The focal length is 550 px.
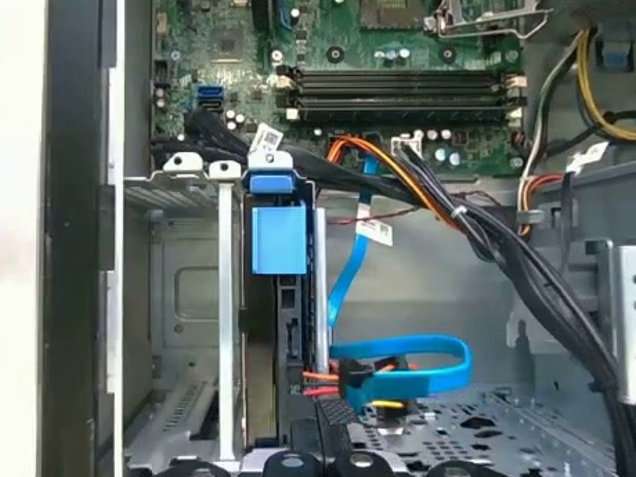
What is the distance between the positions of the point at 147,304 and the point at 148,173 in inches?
3.30

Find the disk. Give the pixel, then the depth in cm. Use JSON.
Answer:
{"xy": [278, 242], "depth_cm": 21.3}

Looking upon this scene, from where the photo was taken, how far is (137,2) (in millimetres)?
308

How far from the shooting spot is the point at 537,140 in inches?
14.25

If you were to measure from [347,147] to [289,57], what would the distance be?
77 millimetres

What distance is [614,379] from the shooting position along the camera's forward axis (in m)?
0.246

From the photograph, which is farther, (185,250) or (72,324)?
(185,250)

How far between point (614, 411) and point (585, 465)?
2.9cm

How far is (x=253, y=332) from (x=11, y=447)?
0.245 m

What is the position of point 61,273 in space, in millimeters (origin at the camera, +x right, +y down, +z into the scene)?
(-91, 12, 190)

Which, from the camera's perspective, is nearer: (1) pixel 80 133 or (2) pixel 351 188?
(1) pixel 80 133

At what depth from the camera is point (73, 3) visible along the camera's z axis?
0.192m

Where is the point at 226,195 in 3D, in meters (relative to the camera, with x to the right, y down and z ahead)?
(-0.036, -0.017, 0.215)

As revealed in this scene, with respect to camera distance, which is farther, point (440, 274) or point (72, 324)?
point (440, 274)

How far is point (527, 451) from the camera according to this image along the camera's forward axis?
0.282 metres

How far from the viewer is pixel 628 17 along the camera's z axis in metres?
0.346

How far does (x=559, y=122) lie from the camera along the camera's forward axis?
380 millimetres

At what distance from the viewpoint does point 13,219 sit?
14.05 inches
